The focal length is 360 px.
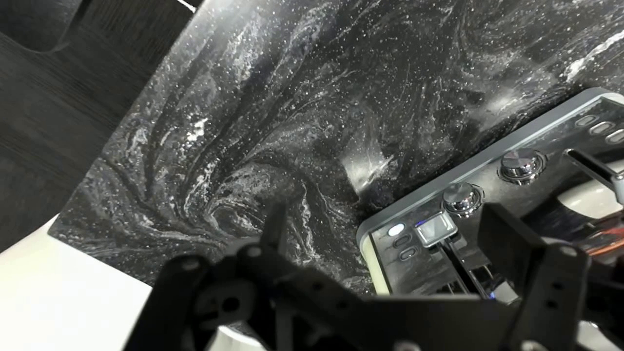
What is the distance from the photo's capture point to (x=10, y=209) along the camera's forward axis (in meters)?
1.208

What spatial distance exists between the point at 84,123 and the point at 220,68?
3.234ft

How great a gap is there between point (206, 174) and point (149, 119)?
7.1 centimetres

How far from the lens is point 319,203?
37.6cm

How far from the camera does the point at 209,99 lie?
1.034 feet

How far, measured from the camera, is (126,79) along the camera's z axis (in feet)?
3.372

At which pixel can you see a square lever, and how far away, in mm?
(435, 229), 299 mm

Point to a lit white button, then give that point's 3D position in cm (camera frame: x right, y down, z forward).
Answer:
(396, 229), at (8.0, 5.3, 34.8)

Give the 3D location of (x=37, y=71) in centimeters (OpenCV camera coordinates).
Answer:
(-76.3, -28.9, 98.8)

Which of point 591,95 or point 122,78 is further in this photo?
point 122,78

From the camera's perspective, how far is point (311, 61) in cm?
30.9

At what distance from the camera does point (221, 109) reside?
320mm

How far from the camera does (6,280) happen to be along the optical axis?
397 mm

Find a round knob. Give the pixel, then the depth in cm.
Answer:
(461, 197), 31.3 cm

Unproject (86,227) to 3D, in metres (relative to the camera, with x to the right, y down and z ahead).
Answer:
(-0.229, 0.052, 0.359)

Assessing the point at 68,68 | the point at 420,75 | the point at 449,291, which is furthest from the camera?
the point at 68,68

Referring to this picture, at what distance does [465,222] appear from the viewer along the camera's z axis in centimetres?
31.2

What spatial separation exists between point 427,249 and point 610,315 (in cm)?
19.8

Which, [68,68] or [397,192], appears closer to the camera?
[397,192]
